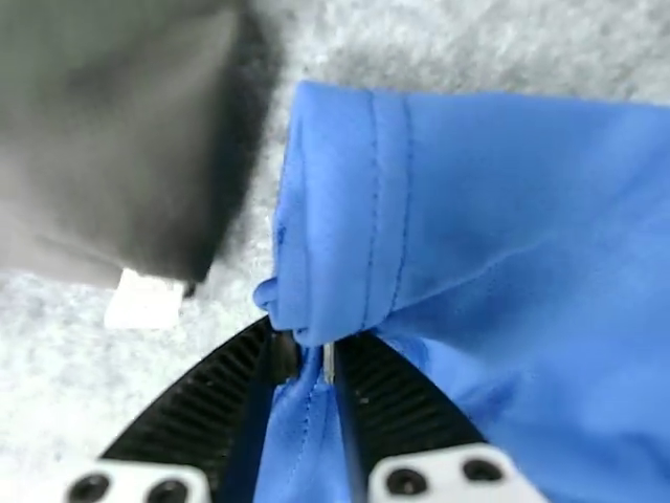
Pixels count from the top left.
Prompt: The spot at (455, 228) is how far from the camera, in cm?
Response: 9.7 centimetres.

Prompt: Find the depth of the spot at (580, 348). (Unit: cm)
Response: 11.4 centimetres.

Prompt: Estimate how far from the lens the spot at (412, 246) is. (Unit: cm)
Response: 9.7 centimetres.

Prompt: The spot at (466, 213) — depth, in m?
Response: 0.096 metres.

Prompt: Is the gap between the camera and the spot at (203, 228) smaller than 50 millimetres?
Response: No.

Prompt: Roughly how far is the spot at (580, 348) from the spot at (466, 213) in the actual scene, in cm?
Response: 4.8 centimetres.

